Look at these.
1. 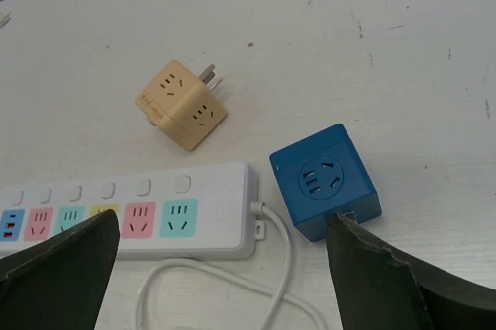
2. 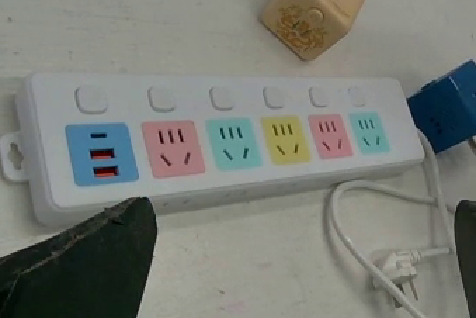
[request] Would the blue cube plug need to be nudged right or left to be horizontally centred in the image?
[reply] Left.
